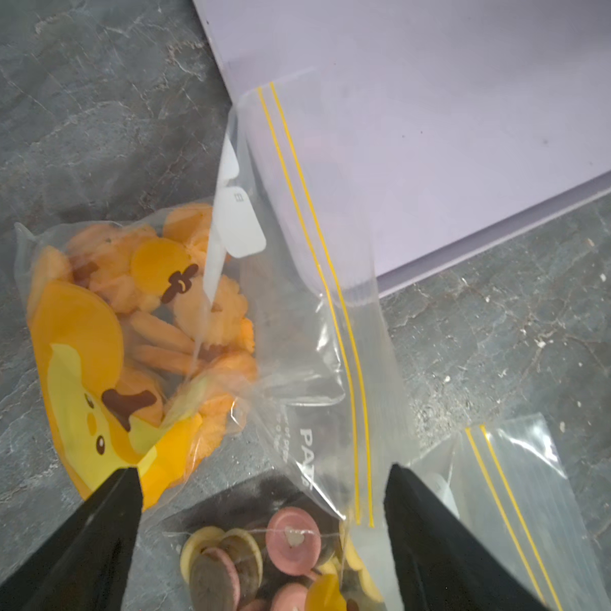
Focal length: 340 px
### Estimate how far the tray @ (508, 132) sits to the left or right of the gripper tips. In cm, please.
Right: 16.7 cm

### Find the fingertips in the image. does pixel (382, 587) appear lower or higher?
Lower

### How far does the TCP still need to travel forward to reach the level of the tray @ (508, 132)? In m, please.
0.188 m

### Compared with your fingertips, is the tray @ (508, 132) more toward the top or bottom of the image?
Top

